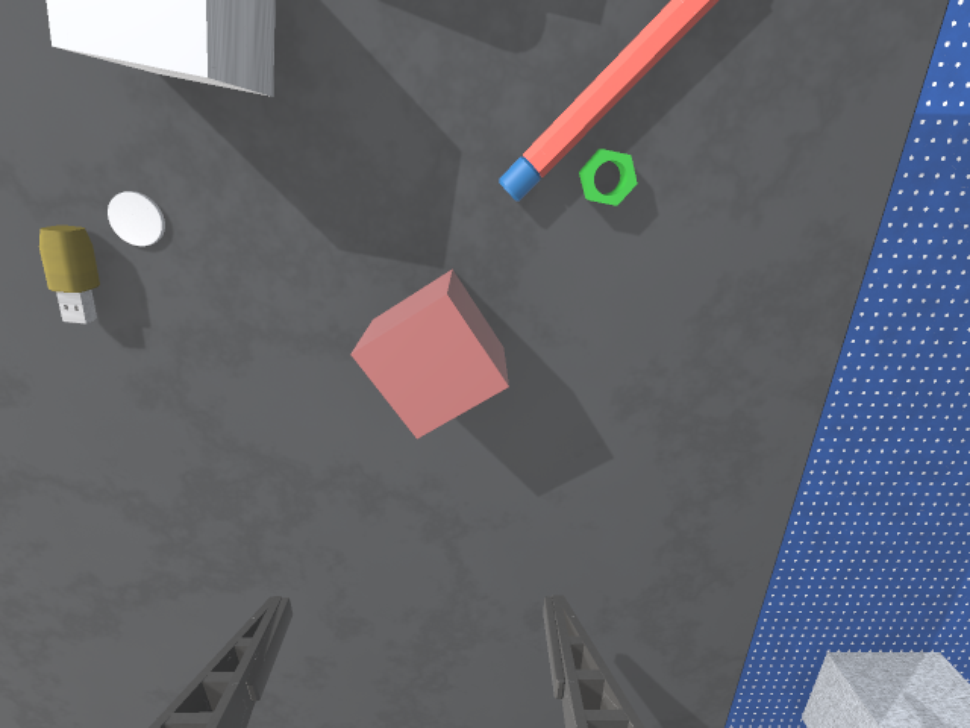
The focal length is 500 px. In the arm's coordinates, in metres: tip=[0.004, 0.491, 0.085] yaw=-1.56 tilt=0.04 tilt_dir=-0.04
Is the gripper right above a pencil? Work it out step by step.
Pencil: at (603, 94)
Going straight down, the gripper lands at: (442, 424)
Error right in the picture ≈ 0.053 m
Error up in the picture ≈ 0.122 m
Picture right, in the arm's axes = (cos(yaw), sin(yaw)) = (cos(-1.56), sin(-1.56)) = (0.011, -1.000)
Picture up, in the arm's axes = (-sin(yaw), cos(yaw)) = (1.000, 0.011)
Move = error right × picture right + error up × picture up = 0.053 × (0.011, -1.000) + 0.122 × (1.000, 0.011) = (0.123, -0.052) m
Goal = tip + move = (0.004, 0.491) + (0.123, -0.052) = (0.127, 0.439) m
Distance to move = √(0.123² + (-0.052)²) = 0.134 m
Lined up (within 0.02 m)? 0.134 ≥ 0.02, so no
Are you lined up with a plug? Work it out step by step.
Plug: at (70, 270)
Going straight down, the gripper lands at: (442, 424)
Error right in the picture ≈ -0.124 m
Error up in the picture ≈ 0.066 m
Picture right, in the arm's axes = (cos(yaw), sin(yaw)) = (cos(-1.56), sin(-1.56)) = (0.011, -1.000)
Picture up, in the arm's axes = (-sin(yaw), cos(yaw)) = (1.000, 0.011)
Move = error right × picture right + error up × picture up = -0.124 × (0.011, -1.000) + 0.066 × (1.000, 0.011) = (0.065, 0.125) m
Goal = tip + move = (0.004, 0.491) + (0.065, 0.125) = (0.069, 0.616) m
Distance to move = √(0.065² + 0.125²) = 0.141 m
Lined up (within 0.02 m)? 0.141 ≥ 0.02, so no
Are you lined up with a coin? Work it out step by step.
Coin: at (135, 219)
Going straight down, the gripper lands at: (442, 424)
Error right in the picture ≈ -0.105 m
Error up in the picture ≈ 0.082 m
Picture right, in the arm's axes = (cos(yaw), sin(yaw)) = (cos(-1.56), sin(-1.56)) = (0.011, -1.000)
Picture up, in the arm's axes = (-sin(yaw), cos(yaw)) = (1.000, 0.011)
Move = error right × picture right + error up × picture up = -0.105 × (0.011, -1.000) + 0.082 × (1.000, 0.011) = (0.081, 0.106) m
Goal = tip + move = (0.004, 0.491) + (0.081, 0.106) = (0.085, 0.597) m
Distance to move = √(0.081² + 0.106²) = 0.133 m
Lined up (within 0.02 m)? 0.133 ≥ 0.02, so no
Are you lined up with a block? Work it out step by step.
Block: at (432, 355)
Going straight down, the gripper lands at: (442, 424)
Error right in the picture ≈ 0.000 m
Error up in the picture ≈ 0.046 m
Picture right, in the arm's axes = (cos(yaw), sin(yaw)) = (cos(-1.56), sin(-1.56)) = (0.011, -1.000)
Picture up, in the arm's axes = (-sin(yaw), cos(yaw)) = (1.000, 0.011)
Move = error right × picture right + error up × picture up = 0.000 × (0.011, -1.000) + 0.046 × (1.000, 0.011) = (0.046, 0.001) m
Goal = tip + move = (0.004, 0.491) + (0.046, 0.001) = (0.050, 0.492) m
Distance to move = √(0.046² + 0.001²) = 0.046 m
Lined up (within 0.02 m)? 0.046 ≥ 0.02, so no
